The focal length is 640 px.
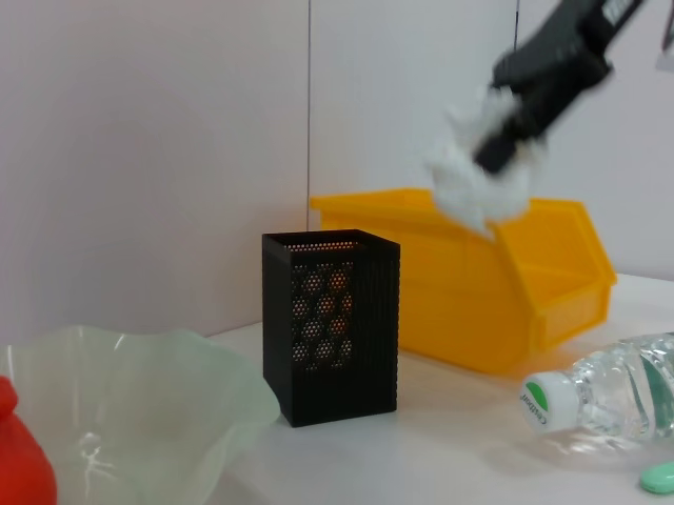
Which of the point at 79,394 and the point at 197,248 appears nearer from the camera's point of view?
the point at 79,394

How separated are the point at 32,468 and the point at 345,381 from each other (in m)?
0.180

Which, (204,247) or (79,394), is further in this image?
(204,247)

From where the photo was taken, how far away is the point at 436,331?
48.6 cm

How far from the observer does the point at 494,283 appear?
17.27 inches

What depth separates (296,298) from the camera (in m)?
0.370

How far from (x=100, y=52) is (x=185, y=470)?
0.285m

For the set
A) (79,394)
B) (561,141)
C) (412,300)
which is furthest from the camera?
(561,141)

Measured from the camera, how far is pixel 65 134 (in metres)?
0.429

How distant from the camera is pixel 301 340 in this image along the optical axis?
1.233 feet

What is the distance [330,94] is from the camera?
2.028 ft

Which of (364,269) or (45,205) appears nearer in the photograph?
(364,269)

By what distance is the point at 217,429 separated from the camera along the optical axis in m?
0.326

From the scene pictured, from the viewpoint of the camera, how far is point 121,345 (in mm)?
388

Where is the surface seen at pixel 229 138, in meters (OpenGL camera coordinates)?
(-0.084, 0.097, -0.532)

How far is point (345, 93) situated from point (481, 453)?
395mm

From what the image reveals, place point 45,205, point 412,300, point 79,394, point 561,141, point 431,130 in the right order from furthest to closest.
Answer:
point 561,141, point 431,130, point 412,300, point 45,205, point 79,394

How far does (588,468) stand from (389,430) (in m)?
0.109

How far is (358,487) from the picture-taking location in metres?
0.321

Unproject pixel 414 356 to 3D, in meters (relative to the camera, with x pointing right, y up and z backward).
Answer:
(0.066, -0.080, -0.505)

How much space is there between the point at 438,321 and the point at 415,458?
0.491 feet

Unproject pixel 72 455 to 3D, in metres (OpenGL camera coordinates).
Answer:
(-0.137, -0.107, -0.346)

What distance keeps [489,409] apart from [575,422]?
7.4cm
